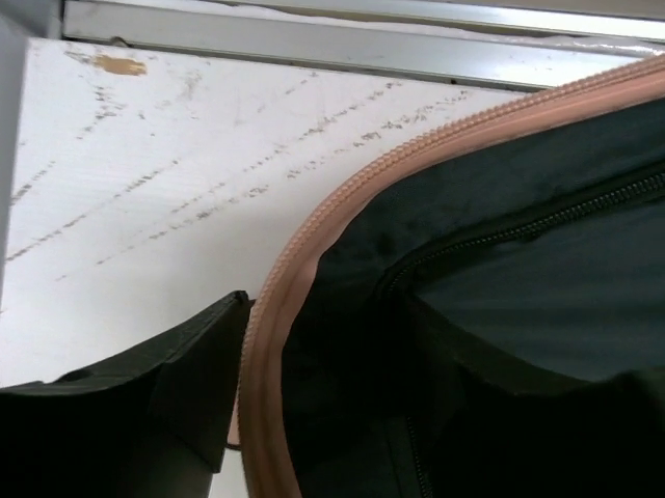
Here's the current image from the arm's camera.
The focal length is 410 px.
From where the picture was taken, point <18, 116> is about 234 mm away.
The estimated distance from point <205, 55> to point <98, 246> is 125 mm.
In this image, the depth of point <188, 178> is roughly 224 mm.
